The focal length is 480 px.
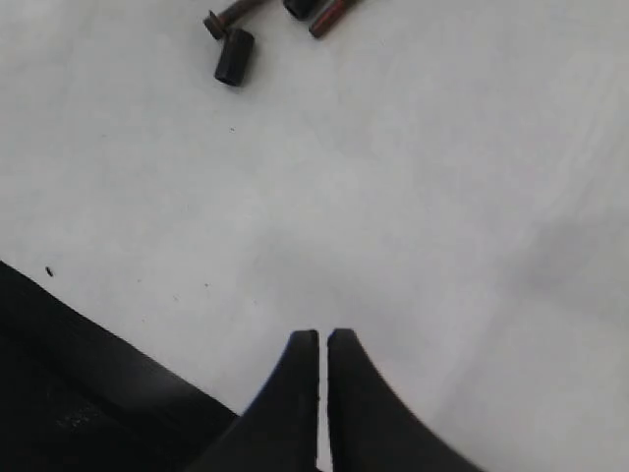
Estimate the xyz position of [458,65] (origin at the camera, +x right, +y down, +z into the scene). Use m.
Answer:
(0.086, -0.093, 0.299)

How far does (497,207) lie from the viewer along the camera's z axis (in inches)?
11.26

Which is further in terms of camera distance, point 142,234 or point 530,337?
point 142,234

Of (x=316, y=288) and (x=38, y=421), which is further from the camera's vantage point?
(x=38, y=421)

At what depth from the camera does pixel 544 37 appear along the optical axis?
0.289 meters

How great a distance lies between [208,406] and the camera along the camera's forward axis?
31.2 cm

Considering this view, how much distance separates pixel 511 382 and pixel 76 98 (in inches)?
13.75

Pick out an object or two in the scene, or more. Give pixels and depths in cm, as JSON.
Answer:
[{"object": "sleeve", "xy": [234, 55], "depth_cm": 31.7}]

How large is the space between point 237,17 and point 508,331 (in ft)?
0.860

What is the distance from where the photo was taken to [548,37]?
288mm

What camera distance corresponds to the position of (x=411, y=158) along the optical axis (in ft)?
0.984

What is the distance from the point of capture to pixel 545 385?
27.3cm

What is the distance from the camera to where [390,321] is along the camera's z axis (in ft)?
0.965

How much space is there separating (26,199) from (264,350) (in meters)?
0.213

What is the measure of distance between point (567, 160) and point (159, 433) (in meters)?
0.303

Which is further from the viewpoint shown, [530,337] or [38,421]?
[38,421]

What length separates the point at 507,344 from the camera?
279 millimetres

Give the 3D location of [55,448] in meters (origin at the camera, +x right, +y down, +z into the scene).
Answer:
(-0.178, 0.158, 0.331)
